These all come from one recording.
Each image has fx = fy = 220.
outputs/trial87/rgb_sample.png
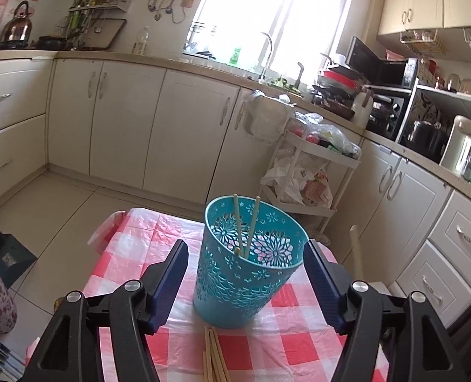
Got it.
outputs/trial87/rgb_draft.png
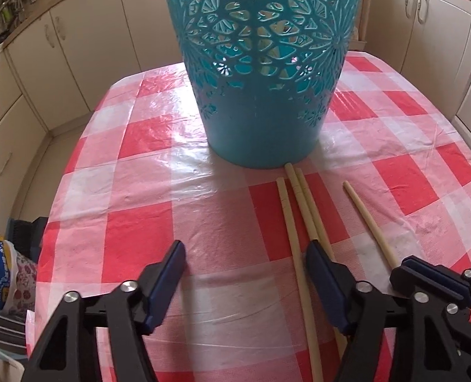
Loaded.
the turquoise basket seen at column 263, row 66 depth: 3.5 inches
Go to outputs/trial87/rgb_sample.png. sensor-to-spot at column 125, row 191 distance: 45.3 inches
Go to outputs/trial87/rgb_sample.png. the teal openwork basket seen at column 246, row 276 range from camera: 7.8 inches
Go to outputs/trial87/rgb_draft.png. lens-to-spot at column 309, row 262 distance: 4.3 inches
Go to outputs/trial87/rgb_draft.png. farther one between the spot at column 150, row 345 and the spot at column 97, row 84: the spot at column 97, row 84
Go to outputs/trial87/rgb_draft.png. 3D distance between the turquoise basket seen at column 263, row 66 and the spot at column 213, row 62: 1.0 inches
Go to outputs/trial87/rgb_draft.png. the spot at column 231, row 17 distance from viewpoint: 2.7 inches
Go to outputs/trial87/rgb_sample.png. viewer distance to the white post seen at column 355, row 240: 38.5 inches
